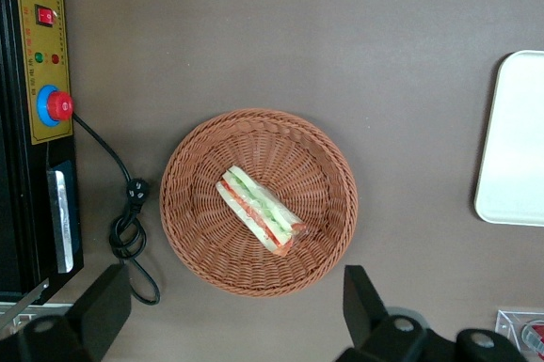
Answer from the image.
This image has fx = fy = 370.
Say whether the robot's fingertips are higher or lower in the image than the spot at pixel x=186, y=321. higher
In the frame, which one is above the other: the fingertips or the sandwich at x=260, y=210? the sandwich at x=260, y=210
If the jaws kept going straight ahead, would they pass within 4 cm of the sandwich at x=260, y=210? no
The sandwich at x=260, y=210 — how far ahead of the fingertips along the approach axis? 325 mm
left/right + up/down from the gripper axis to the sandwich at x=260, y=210 5 mm to the right, then 80 mm down
